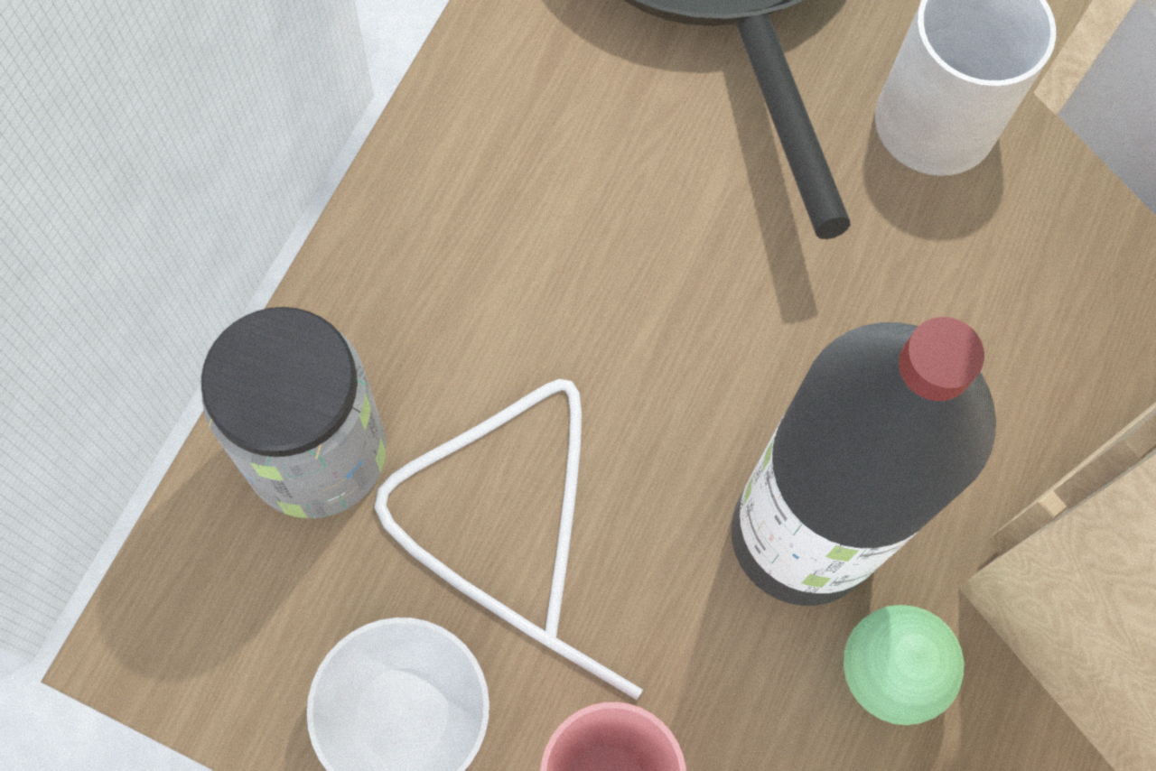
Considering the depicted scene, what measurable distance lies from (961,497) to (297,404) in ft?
1.329

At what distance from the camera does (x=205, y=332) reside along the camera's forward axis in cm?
161.8

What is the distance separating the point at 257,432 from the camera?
0.718 metres

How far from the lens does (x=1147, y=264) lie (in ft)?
3.002

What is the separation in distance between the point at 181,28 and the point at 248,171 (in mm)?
289

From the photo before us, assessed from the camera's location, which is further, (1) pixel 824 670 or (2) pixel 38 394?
(2) pixel 38 394

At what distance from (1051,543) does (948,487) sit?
0.401 feet

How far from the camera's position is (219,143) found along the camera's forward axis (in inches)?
56.55

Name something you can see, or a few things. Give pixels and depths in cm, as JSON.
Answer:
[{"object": "bottle", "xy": [864, 458], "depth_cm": 60.3}, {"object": "bowl", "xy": [398, 701], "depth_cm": 80.6}]

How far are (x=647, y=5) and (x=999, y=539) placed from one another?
404 millimetres

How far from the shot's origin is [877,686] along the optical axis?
0.767 meters

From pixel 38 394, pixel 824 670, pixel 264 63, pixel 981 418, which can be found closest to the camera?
pixel 981 418

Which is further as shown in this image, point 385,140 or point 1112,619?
point 385,140

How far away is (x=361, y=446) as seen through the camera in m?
0.776

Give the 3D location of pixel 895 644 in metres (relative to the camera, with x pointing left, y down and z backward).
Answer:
(-0.172, 0.140, -0.766)

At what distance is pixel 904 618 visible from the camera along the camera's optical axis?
77.6 centimetres

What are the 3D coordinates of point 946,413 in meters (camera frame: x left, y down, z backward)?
(-0.151, 0.012, -0.578)

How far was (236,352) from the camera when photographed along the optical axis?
0.732 meters
